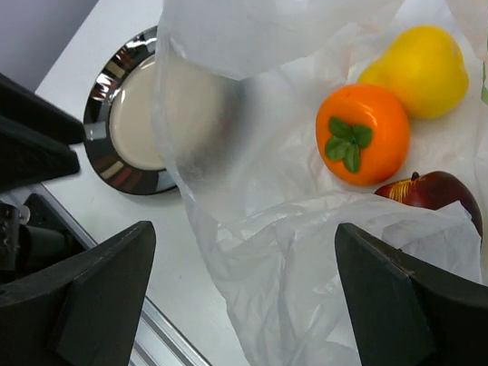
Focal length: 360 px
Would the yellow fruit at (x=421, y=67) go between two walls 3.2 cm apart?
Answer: nope
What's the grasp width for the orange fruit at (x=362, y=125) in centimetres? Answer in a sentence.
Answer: Measured across, the orange fruit at (x=362, y=125) comes to 7.3 cm.
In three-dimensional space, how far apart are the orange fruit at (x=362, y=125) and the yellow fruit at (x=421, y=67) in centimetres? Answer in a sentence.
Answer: The actual distance between the orange fruit at (x=362, y=125) and the yellow fruit at (x=421, y=67) is close to 6.1 cm.
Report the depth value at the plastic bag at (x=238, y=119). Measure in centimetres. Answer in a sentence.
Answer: The estimated depth of the plastic bag at (x=238, y=119) from the camera is 38.2 cm.
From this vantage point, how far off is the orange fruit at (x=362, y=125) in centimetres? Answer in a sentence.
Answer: The scene depth at the orange fruit at (x=362, y=125) is 26.5 cm.
